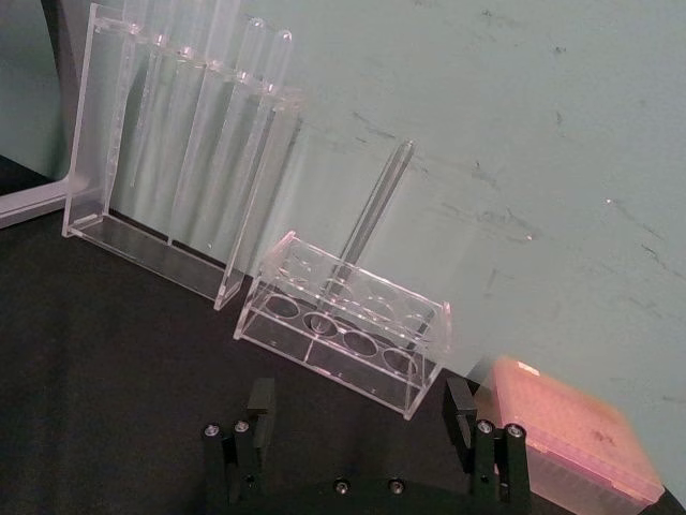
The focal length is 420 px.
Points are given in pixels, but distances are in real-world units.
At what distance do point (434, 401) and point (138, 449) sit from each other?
233mm

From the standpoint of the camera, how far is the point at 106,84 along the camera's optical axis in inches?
13.06

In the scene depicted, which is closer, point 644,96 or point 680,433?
point 644,96

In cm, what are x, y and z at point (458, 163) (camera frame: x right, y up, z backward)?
(9.6, 7.6, -34.2)

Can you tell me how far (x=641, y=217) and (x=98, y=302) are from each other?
0.42 metres

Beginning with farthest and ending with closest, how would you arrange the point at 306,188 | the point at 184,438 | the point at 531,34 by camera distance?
1. the point at 306,188
2. the point at 531,34
3. the point at 184,438

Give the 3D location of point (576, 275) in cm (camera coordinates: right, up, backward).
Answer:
(19.9, -1.5, -35.4)

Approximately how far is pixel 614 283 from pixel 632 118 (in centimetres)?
13.2

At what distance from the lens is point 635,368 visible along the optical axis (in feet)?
1.22

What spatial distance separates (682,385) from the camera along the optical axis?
1.211ft

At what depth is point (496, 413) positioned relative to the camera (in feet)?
1.04

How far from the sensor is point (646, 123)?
0.30 m

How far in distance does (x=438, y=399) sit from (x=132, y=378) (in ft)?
0.80

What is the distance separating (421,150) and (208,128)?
18.9cm

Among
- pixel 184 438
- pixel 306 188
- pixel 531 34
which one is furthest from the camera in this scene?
pixel 306 188

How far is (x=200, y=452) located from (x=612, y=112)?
359mm

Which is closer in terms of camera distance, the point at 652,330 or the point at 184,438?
the point at 184,438

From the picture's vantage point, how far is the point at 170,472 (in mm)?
224

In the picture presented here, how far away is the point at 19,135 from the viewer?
0.43 meters

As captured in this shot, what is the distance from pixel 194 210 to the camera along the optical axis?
1.347 feet

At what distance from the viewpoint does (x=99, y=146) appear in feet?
1.15

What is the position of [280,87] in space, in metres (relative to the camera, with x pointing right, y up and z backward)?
(-0.043, 0.123, -0.303)

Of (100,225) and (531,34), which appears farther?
(100,225)
